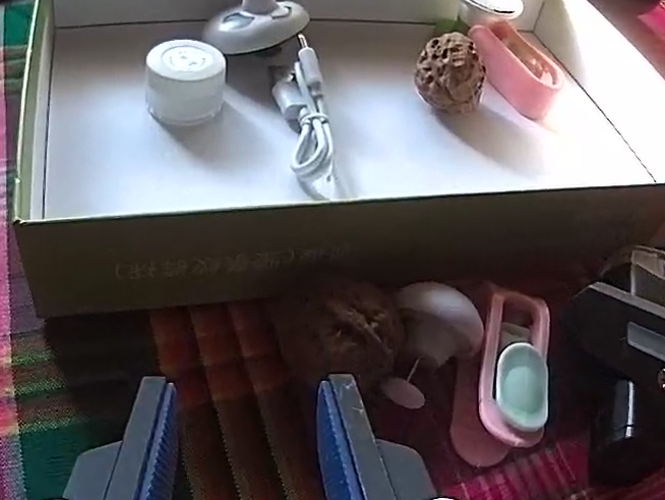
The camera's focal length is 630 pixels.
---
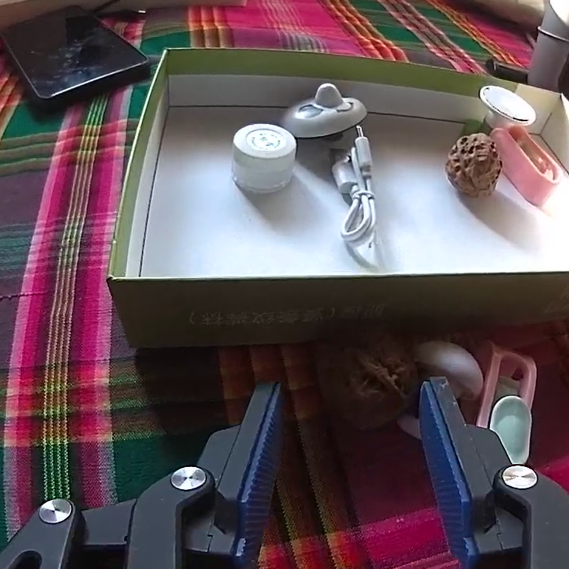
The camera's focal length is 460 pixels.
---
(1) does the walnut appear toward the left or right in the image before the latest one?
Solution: right
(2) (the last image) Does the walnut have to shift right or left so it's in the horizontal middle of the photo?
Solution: left
